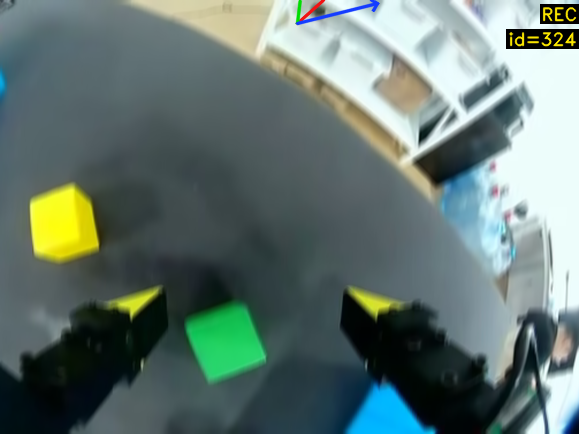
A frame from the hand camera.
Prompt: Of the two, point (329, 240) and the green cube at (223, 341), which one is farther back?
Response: Point (329, 240).

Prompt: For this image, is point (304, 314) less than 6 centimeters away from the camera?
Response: No

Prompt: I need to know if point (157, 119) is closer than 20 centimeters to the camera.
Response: Yes

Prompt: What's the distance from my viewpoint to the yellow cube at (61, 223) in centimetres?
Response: 7.7 centimeters or so.

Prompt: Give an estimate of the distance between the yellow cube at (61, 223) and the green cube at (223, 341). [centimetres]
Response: ~9.6 centimeters

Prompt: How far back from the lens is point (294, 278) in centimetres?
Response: The depth is 14.9 centimeters.

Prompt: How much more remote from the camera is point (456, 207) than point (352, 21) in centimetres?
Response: That's about 28.5 centimeters.

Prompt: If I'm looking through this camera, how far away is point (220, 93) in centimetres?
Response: I'd estimate 16.6 centimeters.

